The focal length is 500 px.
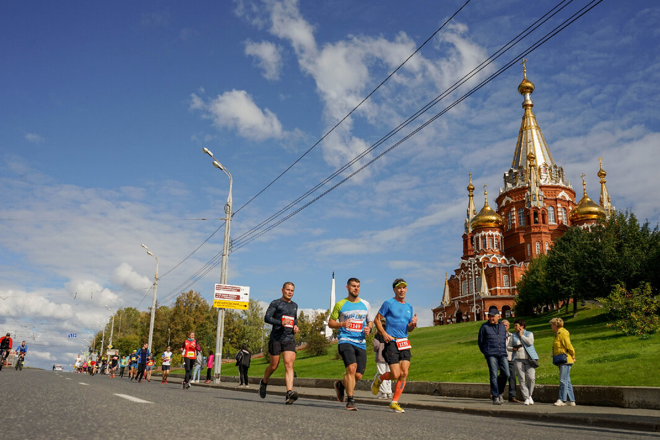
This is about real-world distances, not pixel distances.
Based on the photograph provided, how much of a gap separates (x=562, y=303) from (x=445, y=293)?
2521 centimetres

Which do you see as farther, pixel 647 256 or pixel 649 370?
pixel 647 256

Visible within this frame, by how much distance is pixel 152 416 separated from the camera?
406cm

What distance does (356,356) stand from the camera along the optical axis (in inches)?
319

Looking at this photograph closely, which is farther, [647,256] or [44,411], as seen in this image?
[647,256]

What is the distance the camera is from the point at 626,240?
40.4m

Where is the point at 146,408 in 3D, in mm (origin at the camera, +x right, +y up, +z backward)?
(-1754, -1804, -4702)

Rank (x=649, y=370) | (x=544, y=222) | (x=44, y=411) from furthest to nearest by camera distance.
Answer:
1. (x=544, y=222)
2. (x=649, y=370)
3. (x=44, y=411)

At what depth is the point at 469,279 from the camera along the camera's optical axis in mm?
75127

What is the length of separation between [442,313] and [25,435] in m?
79.8

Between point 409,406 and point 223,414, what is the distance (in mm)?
6814

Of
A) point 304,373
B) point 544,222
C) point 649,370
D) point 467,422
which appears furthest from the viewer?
point 544,222

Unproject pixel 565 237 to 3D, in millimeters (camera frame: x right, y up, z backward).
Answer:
(21976, -1631, -47084)

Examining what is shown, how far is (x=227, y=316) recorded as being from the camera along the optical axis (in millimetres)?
61709

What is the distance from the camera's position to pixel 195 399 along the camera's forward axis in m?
7.04

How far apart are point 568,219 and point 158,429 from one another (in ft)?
257

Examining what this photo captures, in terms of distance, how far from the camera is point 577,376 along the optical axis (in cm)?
1381

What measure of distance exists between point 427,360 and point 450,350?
5361 millimetres

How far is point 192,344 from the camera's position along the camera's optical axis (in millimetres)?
19665

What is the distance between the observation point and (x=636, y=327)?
22642mm

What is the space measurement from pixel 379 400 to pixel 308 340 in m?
35.3

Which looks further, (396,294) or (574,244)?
(574,244)

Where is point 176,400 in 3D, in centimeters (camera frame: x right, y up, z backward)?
(-204, -240, -656)
